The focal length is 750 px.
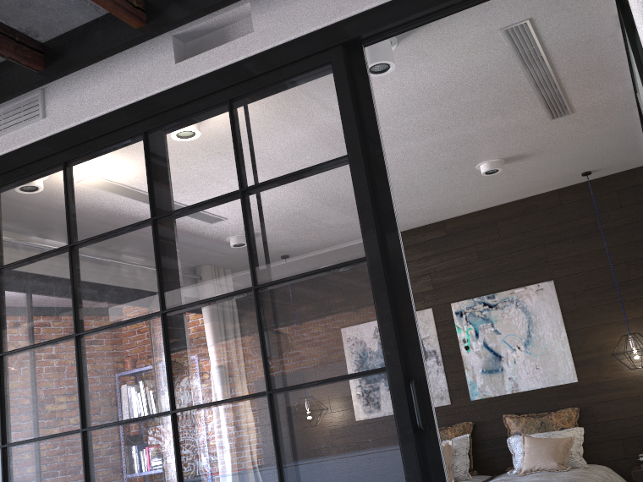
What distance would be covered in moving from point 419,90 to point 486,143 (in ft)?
3.79

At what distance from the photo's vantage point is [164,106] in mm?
3038

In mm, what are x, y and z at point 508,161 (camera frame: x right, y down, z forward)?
(1389, -589, 5532)

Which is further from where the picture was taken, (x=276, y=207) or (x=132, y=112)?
(x=132, y=112)

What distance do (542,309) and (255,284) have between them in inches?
167

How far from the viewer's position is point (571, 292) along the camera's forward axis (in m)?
6.30

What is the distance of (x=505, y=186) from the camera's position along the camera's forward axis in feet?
20.2

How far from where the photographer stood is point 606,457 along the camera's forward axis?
598 cm

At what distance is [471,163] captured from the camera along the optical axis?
544 cm

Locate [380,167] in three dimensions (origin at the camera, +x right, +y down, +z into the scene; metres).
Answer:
(0.21, -0.26, 2.63)

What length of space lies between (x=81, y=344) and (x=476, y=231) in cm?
441

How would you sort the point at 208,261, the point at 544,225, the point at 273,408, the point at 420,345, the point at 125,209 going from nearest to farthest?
the point at 420,345 → the point at 273,408 → the point at 208,261 → the point at 125,209 → the point at 544,225

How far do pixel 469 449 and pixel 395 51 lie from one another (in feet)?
13.0

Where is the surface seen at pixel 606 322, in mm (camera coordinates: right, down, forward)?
(2346, 672, 6138)

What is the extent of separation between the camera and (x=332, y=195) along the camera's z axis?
266 cm

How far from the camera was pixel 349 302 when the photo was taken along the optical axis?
2566mm

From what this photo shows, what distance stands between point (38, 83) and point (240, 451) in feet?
5.52

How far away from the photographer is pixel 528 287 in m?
6.45

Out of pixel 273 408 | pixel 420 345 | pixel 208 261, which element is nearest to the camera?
pixel 420 345

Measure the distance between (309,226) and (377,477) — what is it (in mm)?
881

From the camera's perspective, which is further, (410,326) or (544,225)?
(544,225)

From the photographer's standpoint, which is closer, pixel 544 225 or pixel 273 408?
pixel 273 408

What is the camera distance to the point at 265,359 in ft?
8.76
